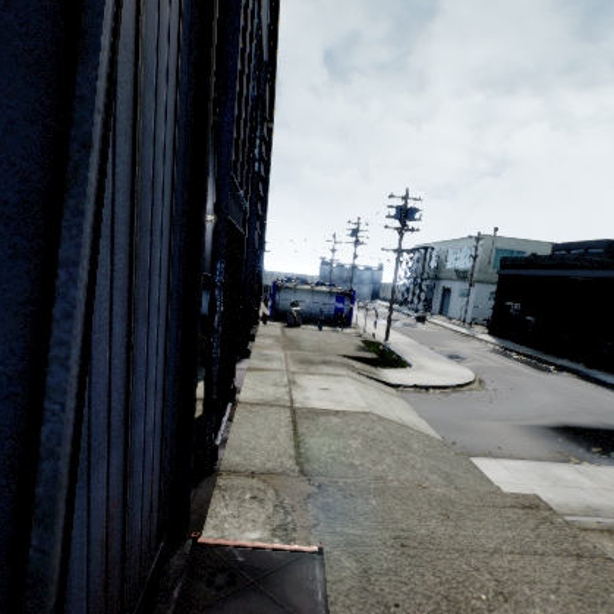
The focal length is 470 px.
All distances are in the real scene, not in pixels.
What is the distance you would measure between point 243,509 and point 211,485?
2.74 ft

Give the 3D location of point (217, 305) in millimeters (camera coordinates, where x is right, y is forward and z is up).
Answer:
(-1463, 7764, -9)

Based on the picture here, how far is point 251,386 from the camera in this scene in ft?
46.9

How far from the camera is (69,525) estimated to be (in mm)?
1644

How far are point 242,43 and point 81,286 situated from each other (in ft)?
27.0

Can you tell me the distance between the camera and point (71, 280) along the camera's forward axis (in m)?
1.66

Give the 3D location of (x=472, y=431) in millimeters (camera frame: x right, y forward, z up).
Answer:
(5151, 14151, -3898)

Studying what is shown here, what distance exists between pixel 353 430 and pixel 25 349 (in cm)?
1000

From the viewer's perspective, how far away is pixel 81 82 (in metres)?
1.77

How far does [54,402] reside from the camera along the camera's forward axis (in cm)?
159

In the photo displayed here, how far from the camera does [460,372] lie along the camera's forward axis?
22.9m

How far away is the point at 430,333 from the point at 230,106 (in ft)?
121

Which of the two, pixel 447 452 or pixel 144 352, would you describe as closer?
pixel 144 352

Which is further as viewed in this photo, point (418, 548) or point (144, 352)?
point (418, 548)

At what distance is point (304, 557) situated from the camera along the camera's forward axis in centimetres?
391

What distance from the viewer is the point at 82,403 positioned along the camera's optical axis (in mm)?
1726

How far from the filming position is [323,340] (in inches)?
1010

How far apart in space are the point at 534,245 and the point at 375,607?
5538cm

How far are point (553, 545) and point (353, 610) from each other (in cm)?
363

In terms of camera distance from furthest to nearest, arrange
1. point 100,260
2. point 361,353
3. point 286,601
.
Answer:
1. point 361,353
2. point 286,601
3. point 100,260

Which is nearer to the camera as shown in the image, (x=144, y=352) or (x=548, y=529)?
(x=144, y=352)

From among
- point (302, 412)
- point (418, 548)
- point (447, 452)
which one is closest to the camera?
point (418, 548)

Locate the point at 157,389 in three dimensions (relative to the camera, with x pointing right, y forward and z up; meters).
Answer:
(-1.48, 4.59, -0.83)
